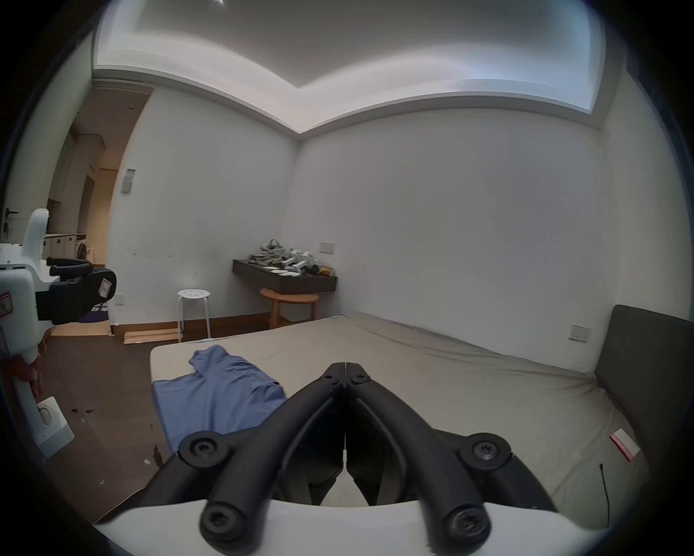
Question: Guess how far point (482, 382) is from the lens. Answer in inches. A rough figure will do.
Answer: 29 in

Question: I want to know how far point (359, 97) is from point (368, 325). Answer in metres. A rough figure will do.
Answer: 2.19 m

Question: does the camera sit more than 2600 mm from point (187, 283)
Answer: no

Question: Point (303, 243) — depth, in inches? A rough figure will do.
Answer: 83 in

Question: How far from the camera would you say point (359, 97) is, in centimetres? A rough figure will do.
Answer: 157 cm

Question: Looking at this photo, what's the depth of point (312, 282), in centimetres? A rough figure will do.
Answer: 163 cm

